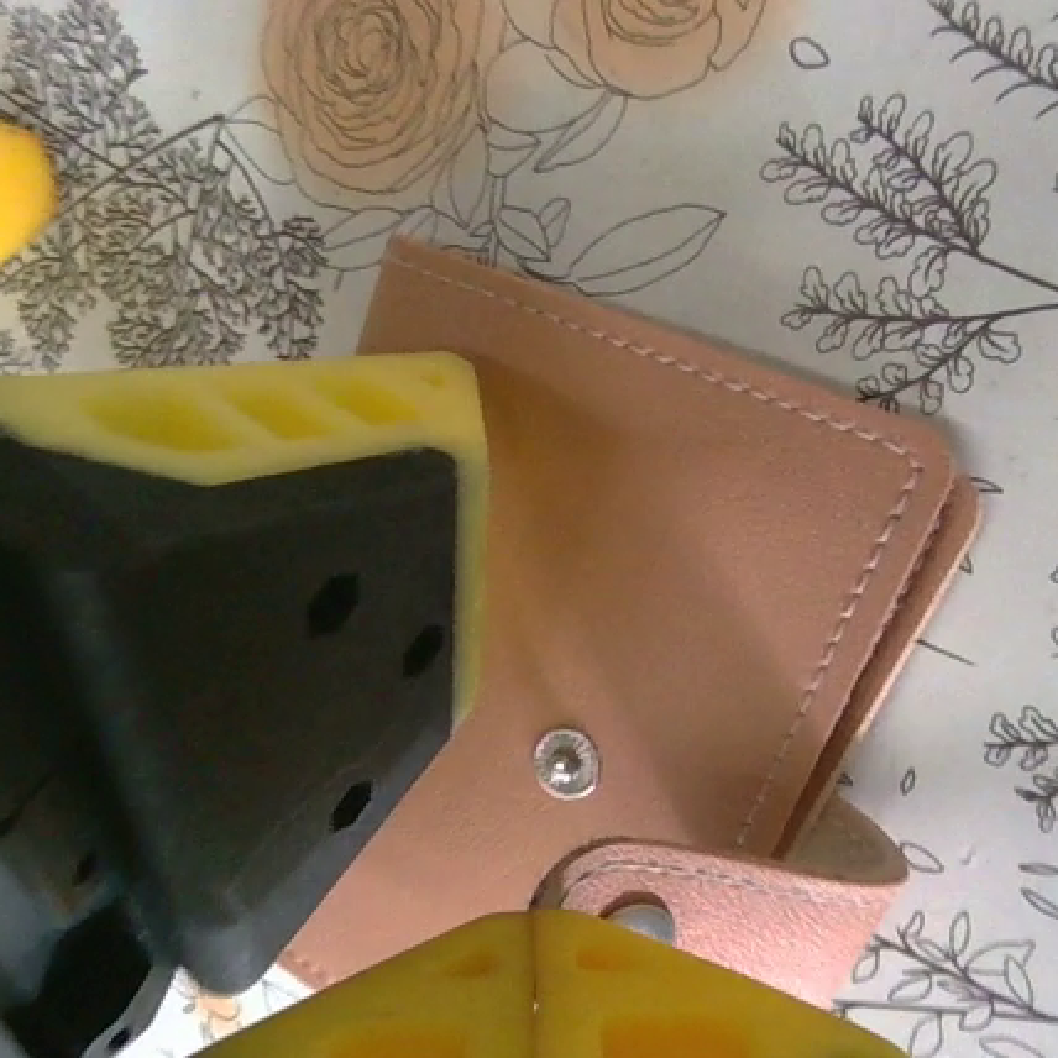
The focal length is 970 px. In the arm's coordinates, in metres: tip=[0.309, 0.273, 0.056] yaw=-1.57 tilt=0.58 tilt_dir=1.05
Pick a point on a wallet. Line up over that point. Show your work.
Wallet: pixel (725, 542)
Where the gripper would land: (650, 846)
Offset right in the image ≈ 0.009 m
Offset up in the image ≈ 0.038 m
Image right, in the arm's axes = (cos(yaw), sin(yaw)) = (cos(-1.57), sin(-1.57)) = (0.001, -1.000)
Image up, in the arm's axes = (-sin(yaw), cos(yaw)) = (1.000, 0.001)
Move = offset right × image right + offset up × image up = 0.009 × (0.001, -1.000) + 0.038 × (1.000, 0.001) = (0.038, -0.009) m
New position = tip + move = (0.309, 0.273) + (0.038, -0.009) = (0.347, 0.264) m
Distance to move = √(0.038² + (-0.009)²) = 0.039 m
Lined up before moving (within 0.02 m)? 0.039 ≥ 0.02, so no
